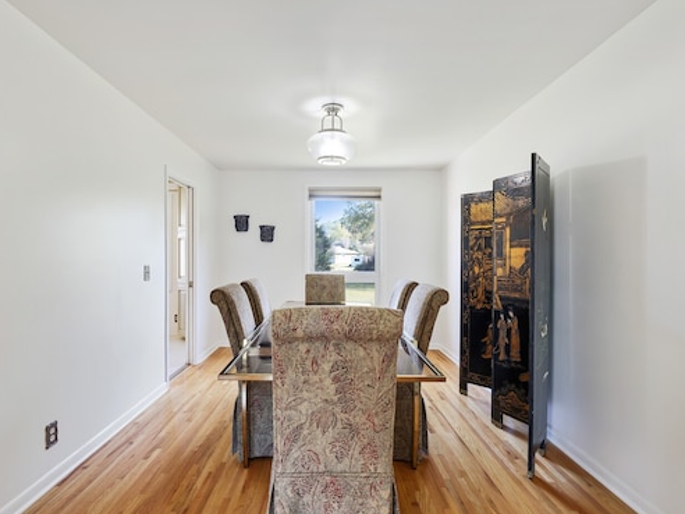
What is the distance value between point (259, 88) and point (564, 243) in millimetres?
2229

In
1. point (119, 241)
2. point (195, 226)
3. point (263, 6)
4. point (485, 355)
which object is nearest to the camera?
point (263, 6)

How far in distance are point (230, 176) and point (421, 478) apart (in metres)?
4.29

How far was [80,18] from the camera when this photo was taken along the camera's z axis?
6.14ft

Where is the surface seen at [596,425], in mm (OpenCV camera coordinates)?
(1397, 937, 2260)

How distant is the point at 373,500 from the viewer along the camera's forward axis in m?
1.44

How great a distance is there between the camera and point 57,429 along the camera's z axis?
201cm

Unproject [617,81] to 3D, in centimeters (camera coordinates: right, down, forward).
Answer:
(140, -90, 217)

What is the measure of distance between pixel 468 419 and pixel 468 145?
2.70 meters

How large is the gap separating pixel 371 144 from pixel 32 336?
10.7 ft

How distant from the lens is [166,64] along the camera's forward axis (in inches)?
92.3

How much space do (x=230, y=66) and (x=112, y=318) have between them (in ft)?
5.98

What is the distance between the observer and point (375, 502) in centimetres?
144

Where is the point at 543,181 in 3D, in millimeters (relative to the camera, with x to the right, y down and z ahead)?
(1155, -431, 2401)

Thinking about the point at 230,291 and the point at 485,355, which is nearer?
the point at 230,291

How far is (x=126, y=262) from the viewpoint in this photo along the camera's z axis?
2813 millimetres

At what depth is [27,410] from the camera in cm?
179

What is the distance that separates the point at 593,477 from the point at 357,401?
170 centimetres

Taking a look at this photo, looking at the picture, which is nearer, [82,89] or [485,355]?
[82,89]

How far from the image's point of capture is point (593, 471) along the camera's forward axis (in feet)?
7.36

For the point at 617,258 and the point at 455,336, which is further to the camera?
the point at 455,336

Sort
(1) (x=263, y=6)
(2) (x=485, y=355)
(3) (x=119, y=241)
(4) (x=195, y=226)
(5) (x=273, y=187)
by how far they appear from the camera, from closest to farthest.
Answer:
1. (1) (x=263, y=6)
2. (3) (x=119, y=241)
3. (2) (x=485, y=355)
4. (4) (x=195, y=226)
5. (5) (x=273, y=187)

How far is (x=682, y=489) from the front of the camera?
173 cm
